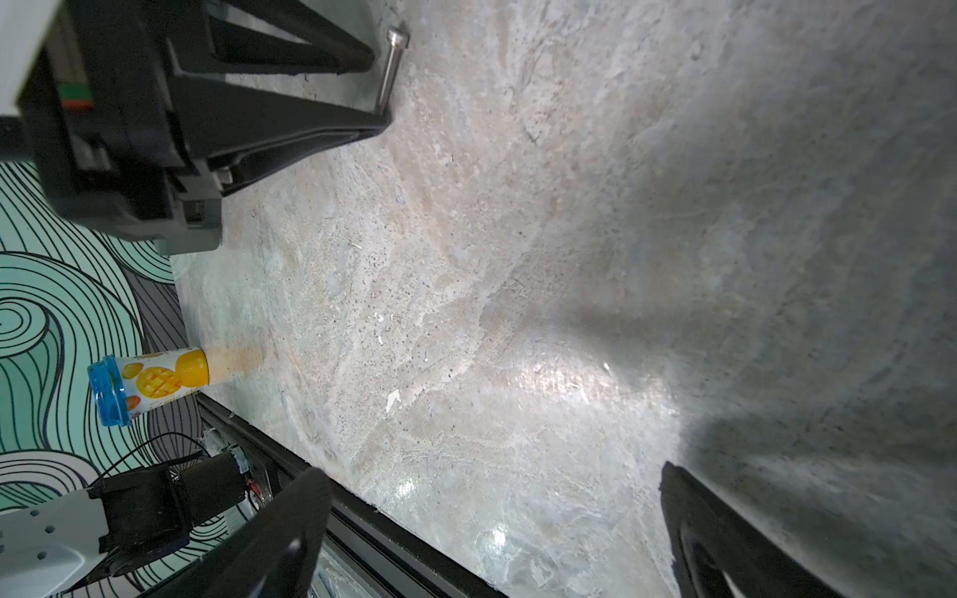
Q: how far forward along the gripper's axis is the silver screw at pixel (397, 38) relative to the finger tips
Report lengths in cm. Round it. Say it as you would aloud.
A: eleven centimetres
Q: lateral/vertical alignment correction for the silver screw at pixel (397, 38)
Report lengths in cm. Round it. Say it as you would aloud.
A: four centimetres to the left, twelve centimetres up
